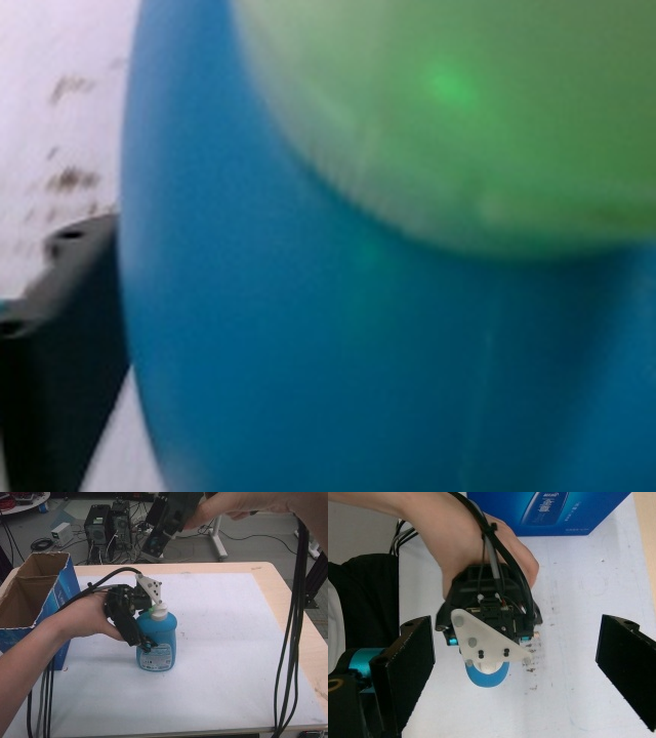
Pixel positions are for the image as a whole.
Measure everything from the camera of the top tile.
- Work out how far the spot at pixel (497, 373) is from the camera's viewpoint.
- Approx. 7.0 cm
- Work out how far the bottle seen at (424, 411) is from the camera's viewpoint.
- Approx. 7.0 cm
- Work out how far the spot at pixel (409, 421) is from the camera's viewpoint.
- Approx. 7.0 cm
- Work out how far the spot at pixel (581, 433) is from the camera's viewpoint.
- Approx. 7.3 cm
